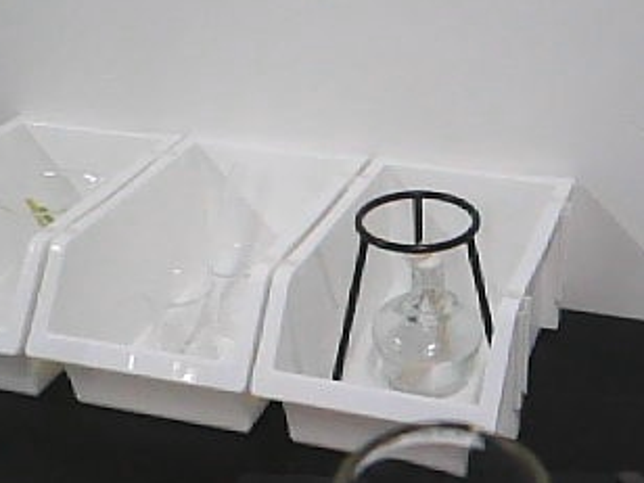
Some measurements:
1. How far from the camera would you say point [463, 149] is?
76.2 centimetres
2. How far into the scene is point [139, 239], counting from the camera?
77.0 centimetres
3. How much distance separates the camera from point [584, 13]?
68.2 centimetres
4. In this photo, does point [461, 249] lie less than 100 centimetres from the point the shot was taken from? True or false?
true
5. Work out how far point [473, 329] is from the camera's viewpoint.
67.3 centimetres
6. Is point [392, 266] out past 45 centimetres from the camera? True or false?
true
